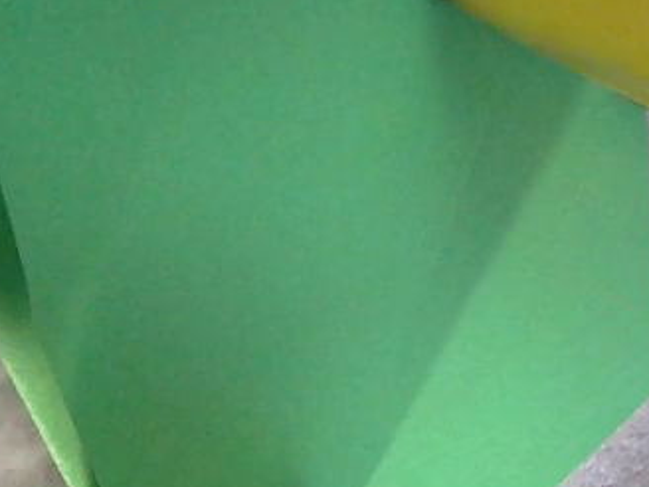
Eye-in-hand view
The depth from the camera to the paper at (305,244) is 84 mm.
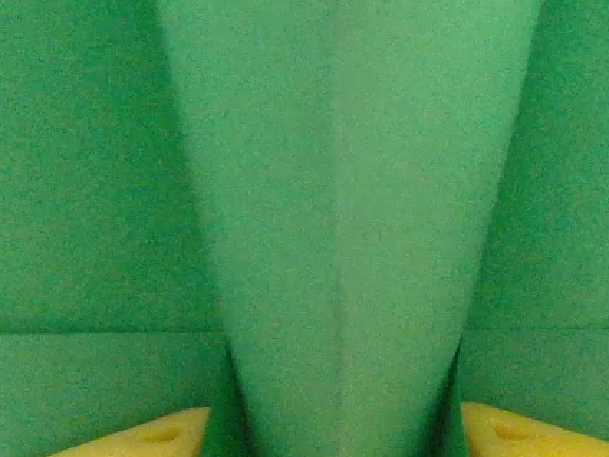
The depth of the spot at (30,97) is 67 mm.
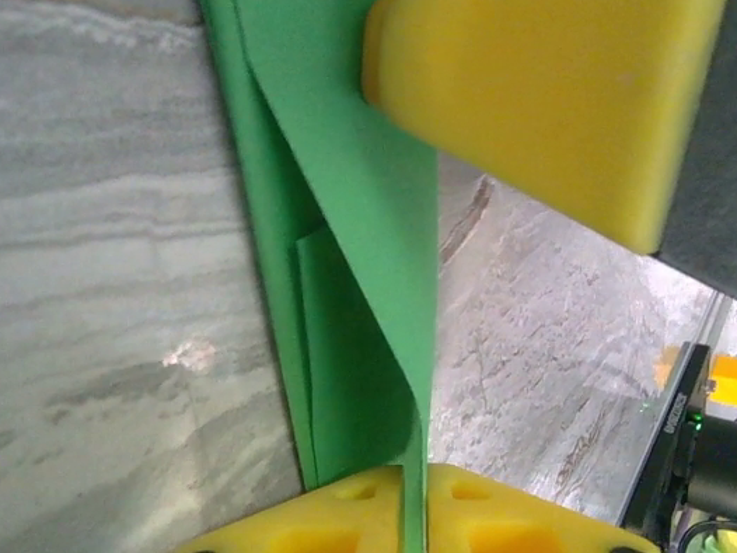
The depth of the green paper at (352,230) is 79 mm.
